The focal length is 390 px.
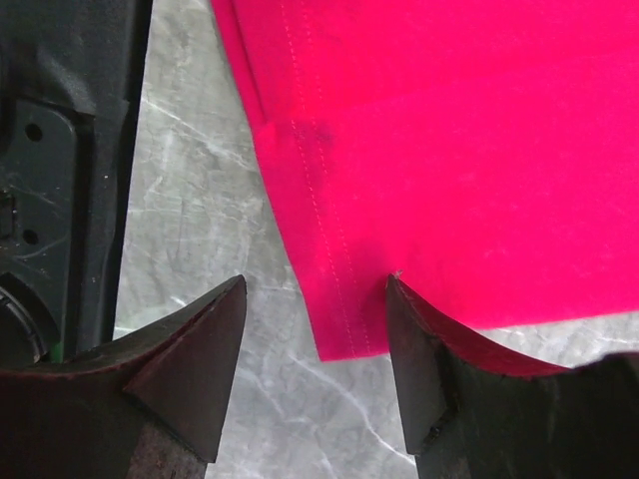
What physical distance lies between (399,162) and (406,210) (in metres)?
0.018

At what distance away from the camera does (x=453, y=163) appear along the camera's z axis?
138 millimetres

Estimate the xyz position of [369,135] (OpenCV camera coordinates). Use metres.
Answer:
(0.015, -0.035, 0.136)

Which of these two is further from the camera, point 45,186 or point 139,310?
point 139,310

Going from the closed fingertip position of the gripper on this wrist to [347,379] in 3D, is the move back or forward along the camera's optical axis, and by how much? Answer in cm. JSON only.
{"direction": "forward", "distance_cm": 2.4}

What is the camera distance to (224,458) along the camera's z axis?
192mm

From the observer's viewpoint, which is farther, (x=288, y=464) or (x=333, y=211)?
(x=288, y=464)

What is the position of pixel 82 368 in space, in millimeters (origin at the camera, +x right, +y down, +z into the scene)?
(-39, 21, 62)

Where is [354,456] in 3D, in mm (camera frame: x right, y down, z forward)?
(13, 105, 187)

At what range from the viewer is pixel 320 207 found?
14.6 cm

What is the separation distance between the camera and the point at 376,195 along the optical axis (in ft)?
0.470

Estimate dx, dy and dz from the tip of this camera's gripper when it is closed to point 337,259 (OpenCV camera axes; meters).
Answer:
(0.009, -0.010, 0.003)

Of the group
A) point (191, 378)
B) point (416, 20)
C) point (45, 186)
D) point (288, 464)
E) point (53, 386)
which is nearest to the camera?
point (53, 386)

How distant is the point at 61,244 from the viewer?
0.498ft

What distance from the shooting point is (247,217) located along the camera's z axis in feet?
0.494

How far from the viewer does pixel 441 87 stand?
0.130 m

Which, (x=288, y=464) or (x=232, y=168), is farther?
(x=288, y=464)

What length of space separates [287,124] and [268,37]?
0.028 meters

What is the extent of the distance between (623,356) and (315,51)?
4.80 inches

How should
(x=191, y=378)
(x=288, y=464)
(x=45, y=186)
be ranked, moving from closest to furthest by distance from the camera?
(x=191, y=378) → (x=45, y=186) → (x=288, y=464)

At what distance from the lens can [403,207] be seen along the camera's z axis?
144mm

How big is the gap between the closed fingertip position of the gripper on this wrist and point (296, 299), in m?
0.016

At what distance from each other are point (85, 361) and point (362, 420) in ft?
0.457

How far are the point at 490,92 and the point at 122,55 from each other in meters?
0.126

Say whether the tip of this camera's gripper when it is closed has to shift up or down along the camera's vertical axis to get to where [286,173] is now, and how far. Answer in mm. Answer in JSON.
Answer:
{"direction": "up", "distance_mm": 42}

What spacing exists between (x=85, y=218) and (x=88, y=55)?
60mm

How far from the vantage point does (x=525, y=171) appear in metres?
0.137
